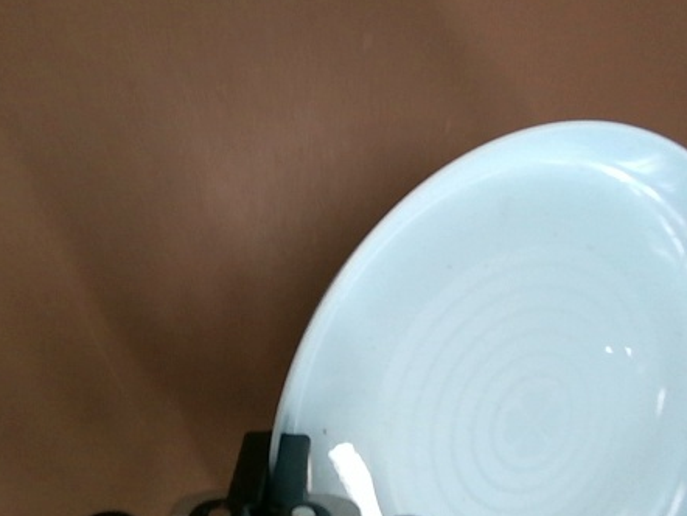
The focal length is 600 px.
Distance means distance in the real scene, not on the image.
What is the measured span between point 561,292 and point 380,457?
0.074 meters

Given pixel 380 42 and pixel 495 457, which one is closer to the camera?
pixel 495 457

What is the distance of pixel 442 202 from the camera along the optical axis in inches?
6.42

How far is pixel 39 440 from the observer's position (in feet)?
0.696

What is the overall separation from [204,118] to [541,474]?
171 mm

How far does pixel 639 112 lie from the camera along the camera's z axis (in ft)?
0.857

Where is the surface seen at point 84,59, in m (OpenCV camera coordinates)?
(-0.094, -0.072, 0.213)

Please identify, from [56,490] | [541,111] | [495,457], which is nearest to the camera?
[495,457]

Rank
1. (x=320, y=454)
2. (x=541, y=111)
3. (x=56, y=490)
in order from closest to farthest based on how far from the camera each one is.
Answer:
(x=320, y=454) → (x=56, y=490) → (x=541, y=111)

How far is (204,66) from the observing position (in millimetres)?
222

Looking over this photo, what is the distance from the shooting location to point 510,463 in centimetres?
19.4

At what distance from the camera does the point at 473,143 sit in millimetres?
245

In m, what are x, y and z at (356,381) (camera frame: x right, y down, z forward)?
(0.004, 0.034, 0.167)

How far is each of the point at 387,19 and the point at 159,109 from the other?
3.77 inches

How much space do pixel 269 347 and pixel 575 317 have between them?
0.109 metres

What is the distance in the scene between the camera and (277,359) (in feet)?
0.757

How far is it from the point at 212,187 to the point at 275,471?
4.71 inches

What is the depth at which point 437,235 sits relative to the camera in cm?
16.6

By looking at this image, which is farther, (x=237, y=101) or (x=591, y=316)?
(x=237, y=101)

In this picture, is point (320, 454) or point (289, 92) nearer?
point (320, 454)

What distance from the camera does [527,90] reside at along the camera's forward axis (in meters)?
0.250

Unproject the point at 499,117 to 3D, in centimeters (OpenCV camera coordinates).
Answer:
(6.4, -5.8, 24.8)

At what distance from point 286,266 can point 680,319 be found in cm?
13.7
